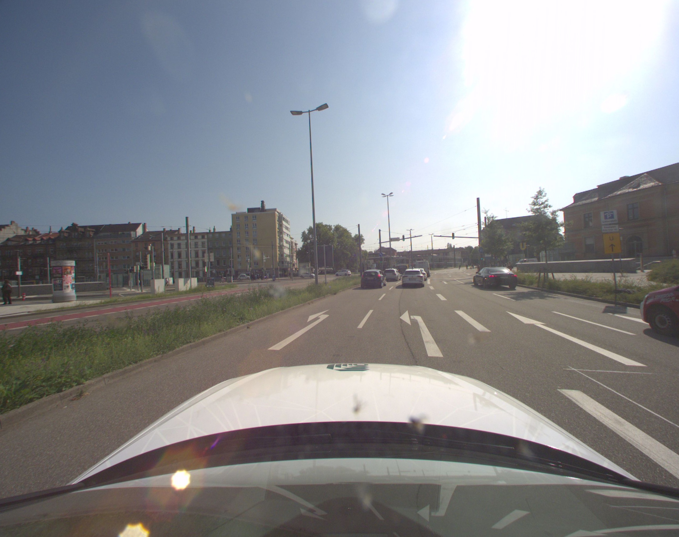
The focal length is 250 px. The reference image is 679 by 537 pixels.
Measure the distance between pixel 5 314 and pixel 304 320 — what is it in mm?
16335

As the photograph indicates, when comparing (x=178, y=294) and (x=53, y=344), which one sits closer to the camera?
(x=53, y=344)

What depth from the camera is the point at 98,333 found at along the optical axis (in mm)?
4630

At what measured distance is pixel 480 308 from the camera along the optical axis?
9202 mm

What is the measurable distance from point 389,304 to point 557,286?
1024 cm

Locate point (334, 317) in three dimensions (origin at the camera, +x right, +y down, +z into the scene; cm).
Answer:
(-29, 159, 805)

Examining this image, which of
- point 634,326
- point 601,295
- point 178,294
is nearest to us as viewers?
point 634,326

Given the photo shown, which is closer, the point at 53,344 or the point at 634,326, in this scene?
the point at 53,344

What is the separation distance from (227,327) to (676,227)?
180 feet

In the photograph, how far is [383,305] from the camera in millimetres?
10480

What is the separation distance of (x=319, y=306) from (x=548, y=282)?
44.9 ft

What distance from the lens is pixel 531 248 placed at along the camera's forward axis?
1665 centimetres

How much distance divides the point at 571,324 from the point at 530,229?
12.8m

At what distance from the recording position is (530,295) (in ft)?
41.6

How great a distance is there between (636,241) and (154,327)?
57.0 m

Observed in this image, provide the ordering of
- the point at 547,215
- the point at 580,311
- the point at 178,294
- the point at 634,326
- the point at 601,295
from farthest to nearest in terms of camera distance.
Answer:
the point at 178,294, the point at 547,215, the point at 601,295, the point at 580,311, the point at 634,326

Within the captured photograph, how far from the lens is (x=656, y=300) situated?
557 cm

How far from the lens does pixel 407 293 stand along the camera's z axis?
15.3m

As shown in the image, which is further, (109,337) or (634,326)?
(634,326)

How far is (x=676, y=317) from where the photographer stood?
516 centimetres

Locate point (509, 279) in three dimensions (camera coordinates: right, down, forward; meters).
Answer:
(10.49, 0.77, 16.13)

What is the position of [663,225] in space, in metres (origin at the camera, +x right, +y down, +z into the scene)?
(43.24, -5.59, 34.38)

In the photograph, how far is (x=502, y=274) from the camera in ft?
53.2
